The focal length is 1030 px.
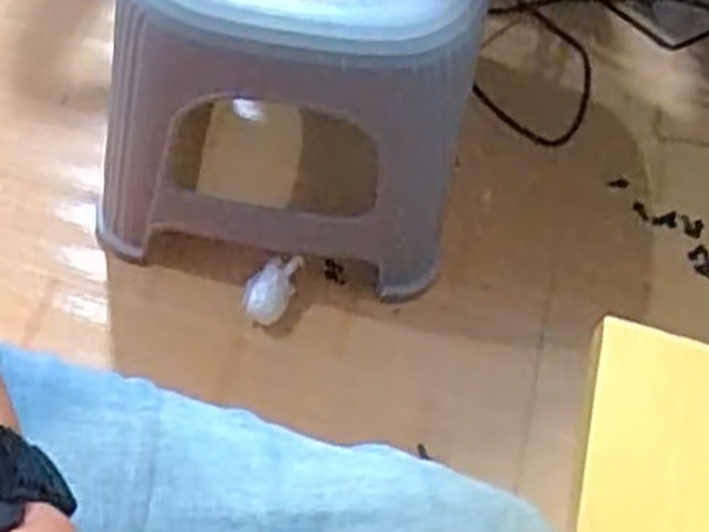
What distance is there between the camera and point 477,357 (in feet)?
2.925

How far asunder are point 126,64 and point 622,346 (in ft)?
1.720

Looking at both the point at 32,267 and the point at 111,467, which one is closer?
the point at 111,467

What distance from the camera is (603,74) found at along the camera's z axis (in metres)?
1.035

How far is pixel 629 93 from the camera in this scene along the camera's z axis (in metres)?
1.030

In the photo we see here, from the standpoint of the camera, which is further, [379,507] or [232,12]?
[232,12]

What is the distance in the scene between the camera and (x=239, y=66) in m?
0.705

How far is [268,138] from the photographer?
0.979 meters

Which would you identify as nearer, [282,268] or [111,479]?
[111,479]

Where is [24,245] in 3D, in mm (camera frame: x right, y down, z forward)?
(-289, -17, 888)

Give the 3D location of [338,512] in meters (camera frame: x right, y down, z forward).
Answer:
(-0.007, 0.092, 0.398)

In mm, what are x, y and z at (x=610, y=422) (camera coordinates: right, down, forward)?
(80, 49, 338)

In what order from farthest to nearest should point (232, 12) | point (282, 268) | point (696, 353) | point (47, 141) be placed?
point (47, 141), point (282, 268), point (232, 12), point (696, 353)

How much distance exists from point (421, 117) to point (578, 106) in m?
0.300

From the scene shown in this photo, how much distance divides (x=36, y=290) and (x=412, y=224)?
0.319m

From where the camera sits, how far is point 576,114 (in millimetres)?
1010

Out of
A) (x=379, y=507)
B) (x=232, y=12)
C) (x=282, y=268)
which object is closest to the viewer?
(x=379, y=507)

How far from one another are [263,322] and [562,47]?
0.427m

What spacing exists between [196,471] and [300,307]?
0.504 m

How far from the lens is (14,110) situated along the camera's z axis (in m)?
0.975

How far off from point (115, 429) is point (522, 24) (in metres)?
0.770

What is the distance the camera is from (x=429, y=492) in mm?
416

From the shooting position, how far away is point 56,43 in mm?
1016
